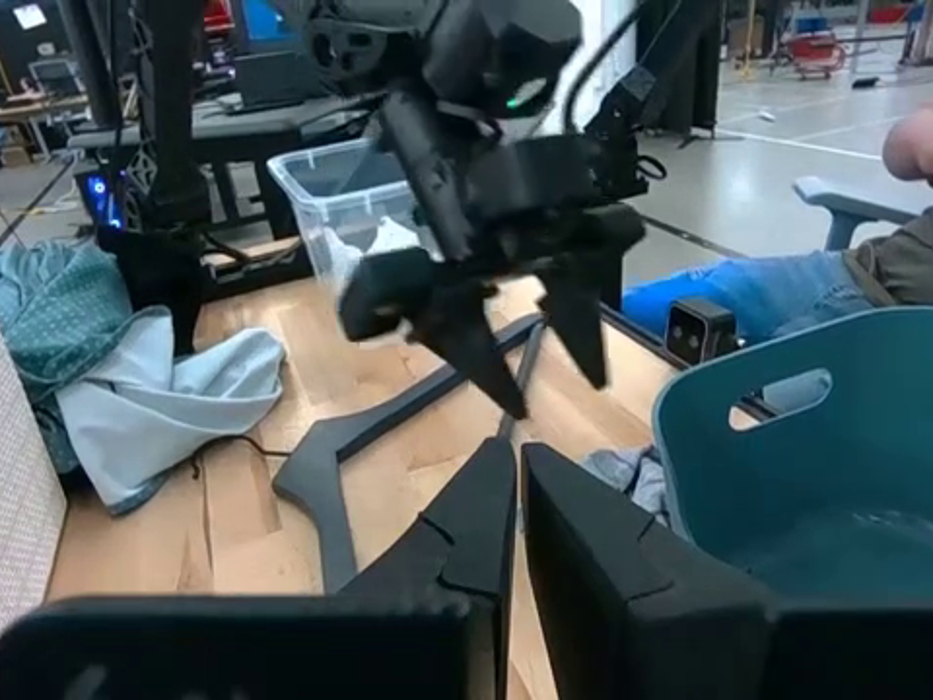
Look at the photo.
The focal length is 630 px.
* **fingertip plane to the white cloth at (148,407):** 0.31 meters.
* **Cam view up-or-down from the gripper axis for the basket at (887,496):** Down.
* **the basket at (887,496) lateral displacement from the fingertips:** Right: 0.23 meters.
